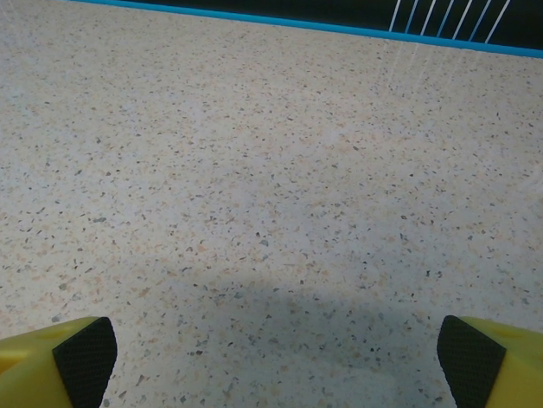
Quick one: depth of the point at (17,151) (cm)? About 23.9 centimetres.
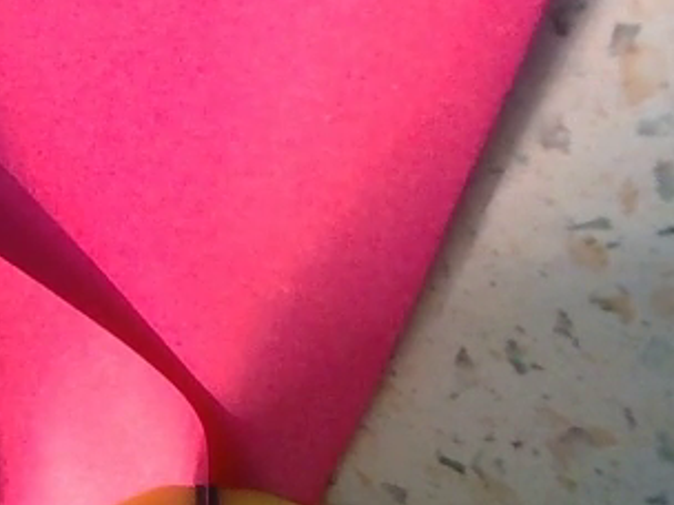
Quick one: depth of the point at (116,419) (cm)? About 9.5 centimetres.
